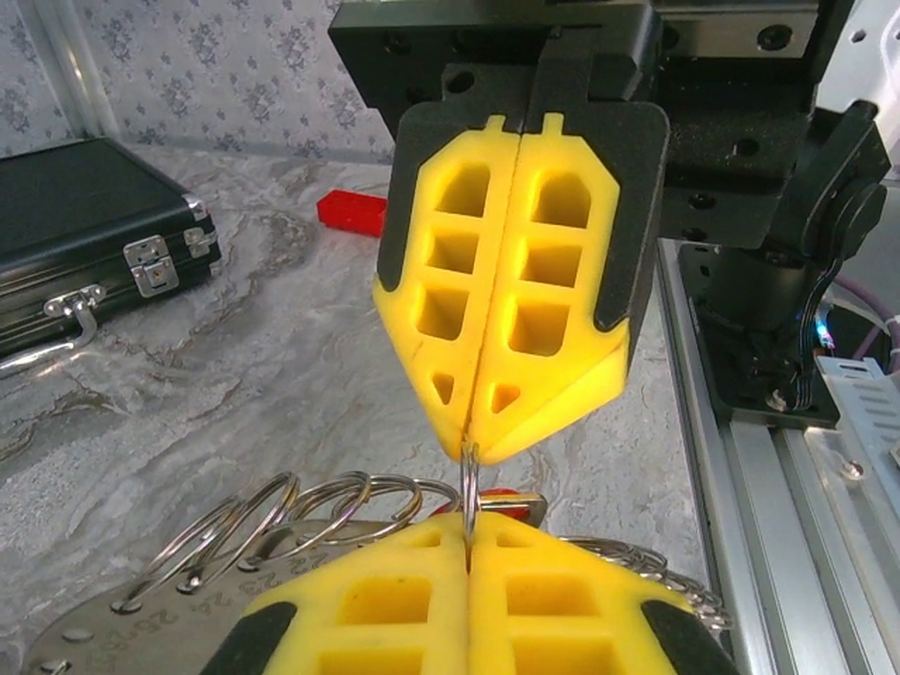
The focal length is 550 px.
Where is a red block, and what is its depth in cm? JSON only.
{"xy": [352, 211], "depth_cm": 48.8}
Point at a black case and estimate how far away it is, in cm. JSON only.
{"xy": [99, 225], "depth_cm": 36.1}
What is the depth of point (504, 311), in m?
0.102
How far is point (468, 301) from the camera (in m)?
0.104
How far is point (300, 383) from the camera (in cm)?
34.5
